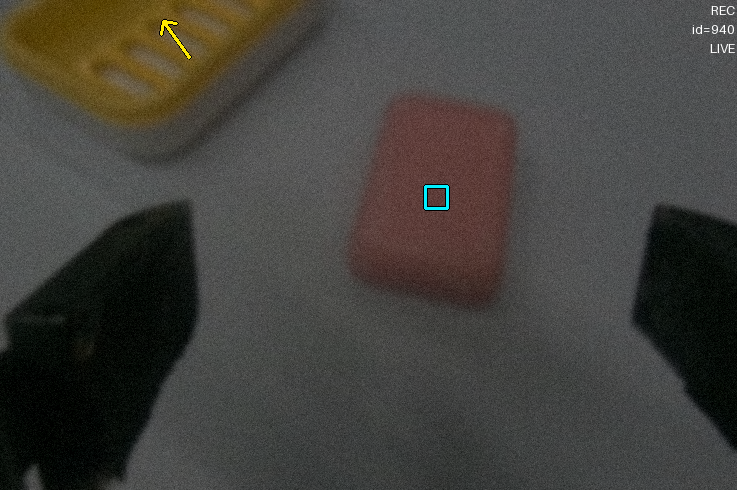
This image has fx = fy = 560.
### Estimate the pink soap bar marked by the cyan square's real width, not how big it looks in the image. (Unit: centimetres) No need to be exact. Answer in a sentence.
The breadth of the pink soap bar marked by the cyan square is about 5 cm.

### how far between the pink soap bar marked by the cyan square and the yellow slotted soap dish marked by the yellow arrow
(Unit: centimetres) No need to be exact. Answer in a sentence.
Between the pink soap bar marked by the cyan square and the yellow slotted soap dish marked by the yellow arrow, the distance is 17 cm.

